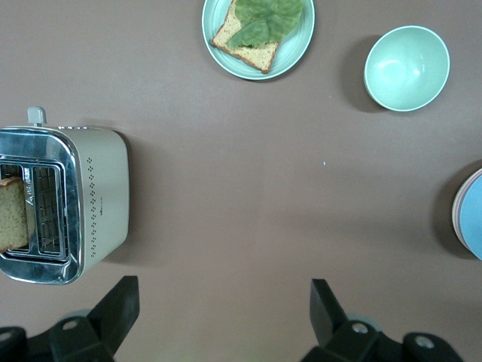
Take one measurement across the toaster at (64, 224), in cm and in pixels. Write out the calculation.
True span ≈ 25.5 cm
Edge pixels: (64, 127), (64, 283)
Span in pixels = 283 − 127 = 156 px
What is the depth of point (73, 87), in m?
0.581
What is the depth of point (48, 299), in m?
0.671
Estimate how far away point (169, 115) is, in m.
0.576
